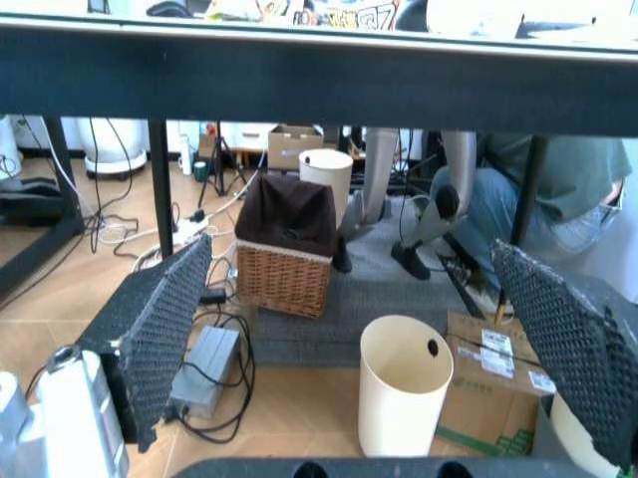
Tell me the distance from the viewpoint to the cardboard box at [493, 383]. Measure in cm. 81.7 centimetres.
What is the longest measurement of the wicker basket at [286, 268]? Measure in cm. 29.0 centimetres.
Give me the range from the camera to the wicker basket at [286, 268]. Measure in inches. 41.3 inches.
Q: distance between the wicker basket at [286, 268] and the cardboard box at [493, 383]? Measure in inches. 24.9 inches.
